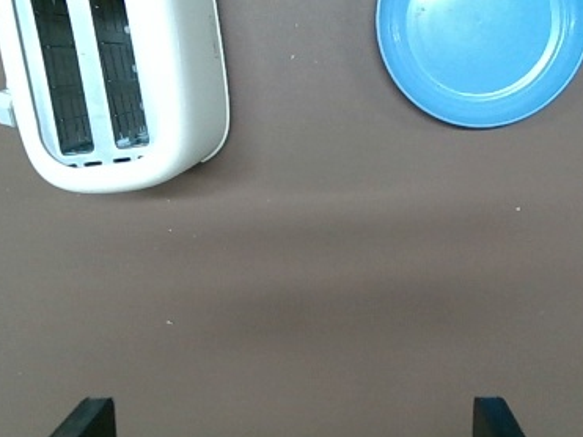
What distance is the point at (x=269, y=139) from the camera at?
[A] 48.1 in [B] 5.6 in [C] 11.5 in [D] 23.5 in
D
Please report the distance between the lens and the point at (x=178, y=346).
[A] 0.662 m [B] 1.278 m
A
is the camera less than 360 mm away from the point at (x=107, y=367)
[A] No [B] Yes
A
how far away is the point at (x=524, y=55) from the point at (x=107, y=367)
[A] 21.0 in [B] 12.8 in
A
